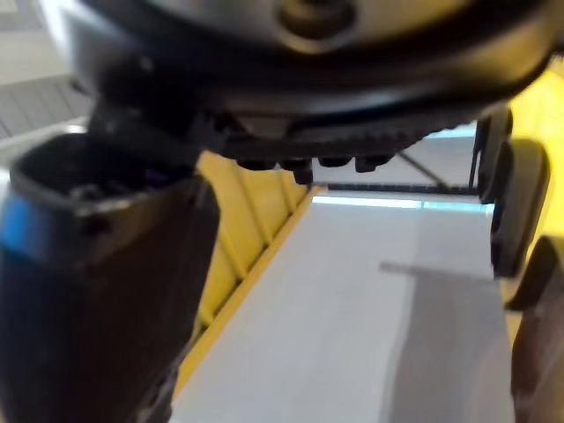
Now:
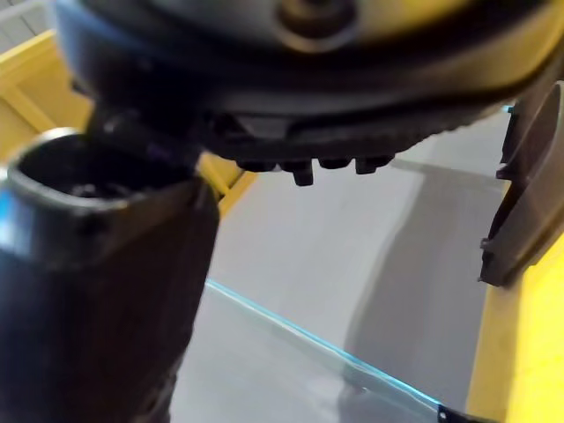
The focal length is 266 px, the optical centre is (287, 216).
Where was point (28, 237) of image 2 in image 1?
moved
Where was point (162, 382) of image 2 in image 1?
on the gripper
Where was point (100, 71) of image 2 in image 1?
on the gripper
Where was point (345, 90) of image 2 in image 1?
on the gripper
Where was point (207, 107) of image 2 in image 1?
on the gripper
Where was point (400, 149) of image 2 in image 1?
on the gripper
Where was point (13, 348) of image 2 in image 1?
on the gripper
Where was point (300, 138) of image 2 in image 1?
on the gripper
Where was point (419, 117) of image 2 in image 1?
on the gripper
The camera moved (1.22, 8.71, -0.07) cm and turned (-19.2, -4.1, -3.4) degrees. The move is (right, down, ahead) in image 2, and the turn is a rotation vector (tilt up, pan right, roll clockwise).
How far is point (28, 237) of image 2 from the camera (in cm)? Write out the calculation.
Match in image 1: it moved, so can't triangulate
Depth by eye ≈ 3.5 cm
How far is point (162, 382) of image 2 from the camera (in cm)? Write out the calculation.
Match in image 1: it moves with the camera, so can't triangulate
Depth by eye ≈ 6.1 cm
